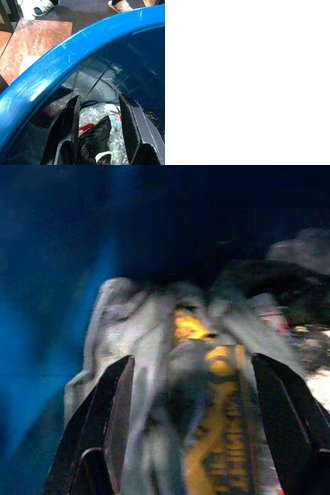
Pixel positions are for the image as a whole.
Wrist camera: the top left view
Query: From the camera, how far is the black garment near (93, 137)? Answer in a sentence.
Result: Measured from the camera, the black garment near (93, 137) is 22.2cm away.
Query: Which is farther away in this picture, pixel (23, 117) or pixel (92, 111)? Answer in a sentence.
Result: Out of pixel (23, 117) and pixel (92, 111), the one further from the camera is pixel (92, 111).
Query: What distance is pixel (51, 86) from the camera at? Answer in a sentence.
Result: The camera is separated from pixel (51, 86) by 7.3cm.
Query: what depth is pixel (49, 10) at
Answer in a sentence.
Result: Pixel (49, 10) sits 104.0cm from the camera.
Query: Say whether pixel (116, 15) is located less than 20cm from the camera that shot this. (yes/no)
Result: yes
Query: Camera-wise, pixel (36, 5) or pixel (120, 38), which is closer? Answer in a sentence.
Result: Weighing pixel (36, 5) against pixel (120, 38) for camera distance, the nearer is pixel (120, 38).
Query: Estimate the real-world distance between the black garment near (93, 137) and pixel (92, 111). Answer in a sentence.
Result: Between the black garment near (93, 137) and pixel (92, 111), the distance is 5.8cm.
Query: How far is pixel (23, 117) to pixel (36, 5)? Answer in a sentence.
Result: Pixel (36, 5) lies at a distance from pixel (23, 117) of about 111.4cm.
